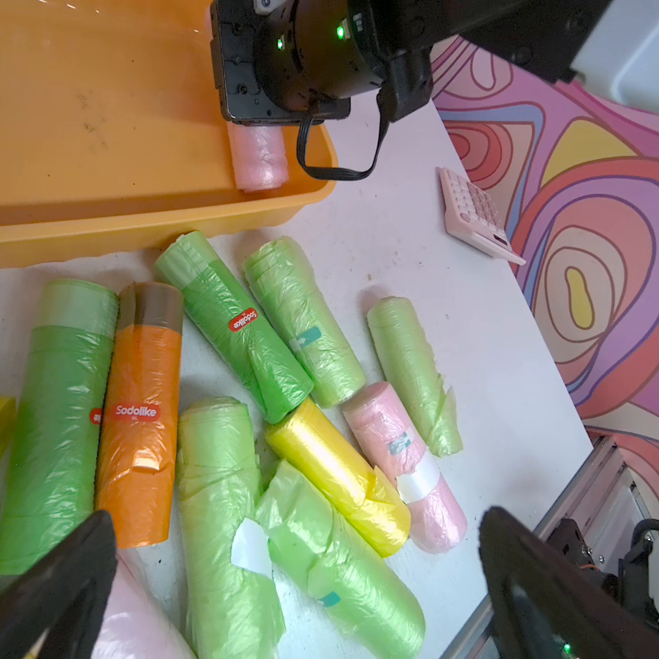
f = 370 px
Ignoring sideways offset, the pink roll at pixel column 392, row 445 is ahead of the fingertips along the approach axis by 16.7 cm.
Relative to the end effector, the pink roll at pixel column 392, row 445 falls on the right.
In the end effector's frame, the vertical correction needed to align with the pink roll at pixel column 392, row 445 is 13.3 cm down.
